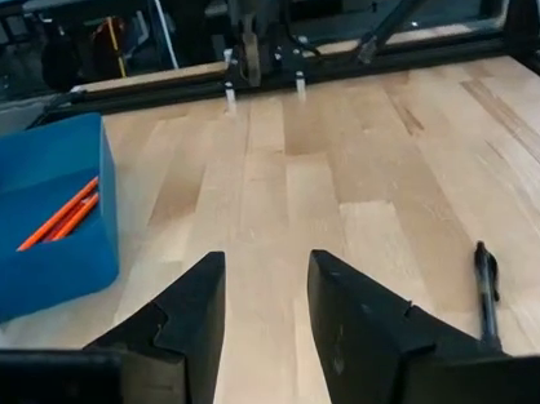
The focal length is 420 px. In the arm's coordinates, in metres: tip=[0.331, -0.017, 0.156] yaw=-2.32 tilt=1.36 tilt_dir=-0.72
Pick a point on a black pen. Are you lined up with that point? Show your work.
Black pen: pixel (483, 258)
Spot straight below the gripper: below the image
Gap right in the image ≈ 0.148 m
Gap up in the image ≈ 0.146 m
Image right, in the arm's axes = (cos(yaw), sin(yaw)) = (cos(-2.32), sin(-2.32)) = (-0.681, -0.732)
Image up, in the arm's axes = (-sin(yaw), cos(yaw)) = (0.732, -0.681)
Move = gap right × image right + gap up × image up = 0.148 × (-0.681, -0.732) + 0.146 × (0.732, -0.681) = (0.006, -0.208) m
Goal = tip + move = (0.331, -0.017) + (0.006, -0.208) = (0.337, -0.225) m
Length of the move = √(0.006² + (-0.208)²) = 0.208 m
Lined up (within 0.02 m)? 0.208 ≥ 0.02, so no
